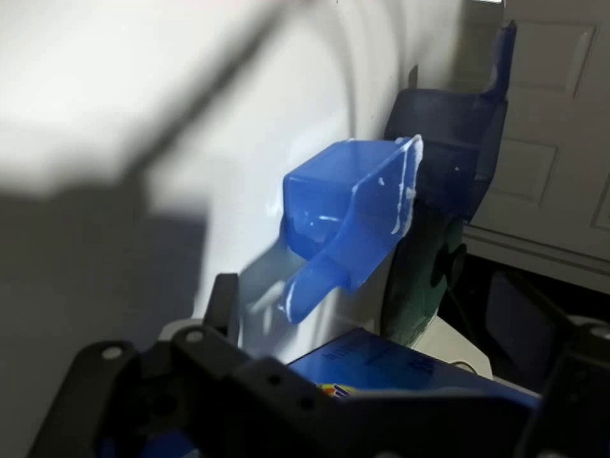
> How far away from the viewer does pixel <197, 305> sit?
7.6 inches
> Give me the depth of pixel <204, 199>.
7.1 inches
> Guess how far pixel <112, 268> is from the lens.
5.9 inches
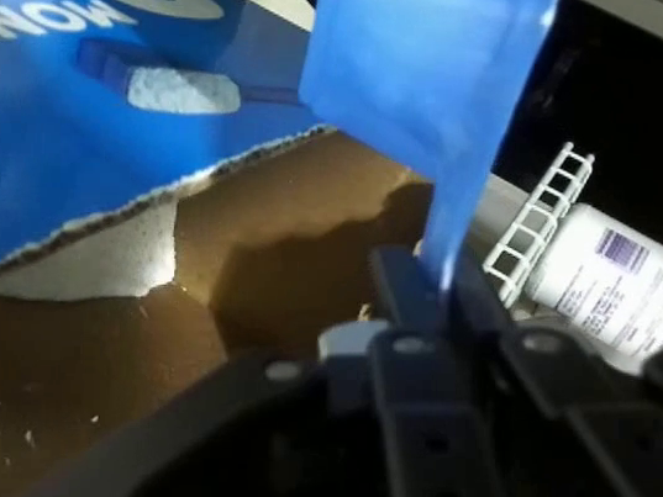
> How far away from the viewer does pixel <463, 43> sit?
6.0 inches
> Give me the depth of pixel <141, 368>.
16.6 inches
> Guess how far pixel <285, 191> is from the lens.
17.3 inches
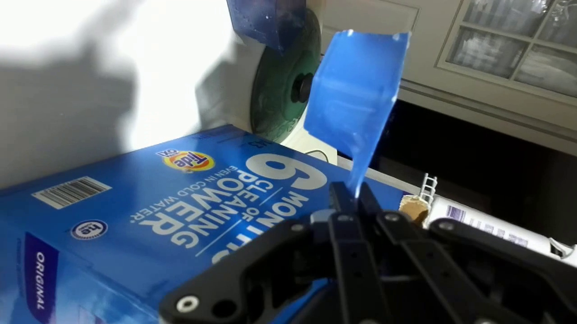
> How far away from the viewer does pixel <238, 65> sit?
16.4 inches
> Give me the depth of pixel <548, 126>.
61.3 inches
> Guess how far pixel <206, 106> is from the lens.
15.2 inches
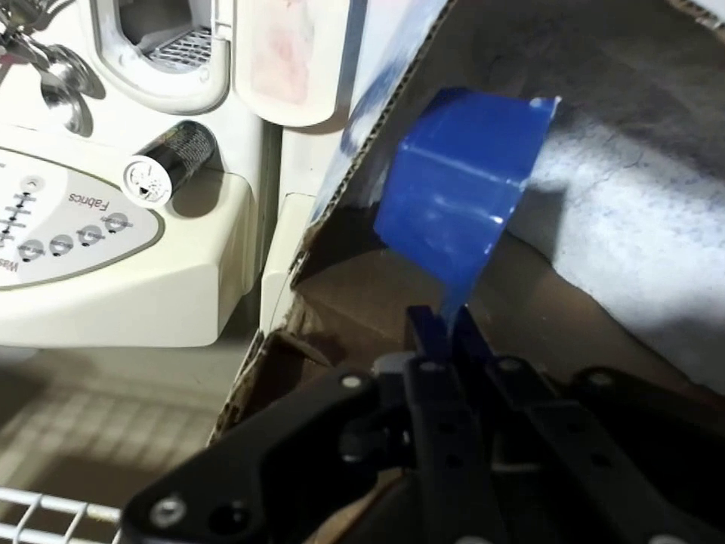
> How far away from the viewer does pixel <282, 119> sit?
17.8 inches
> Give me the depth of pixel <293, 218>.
19.8 inches
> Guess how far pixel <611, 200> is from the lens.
15.1 inches
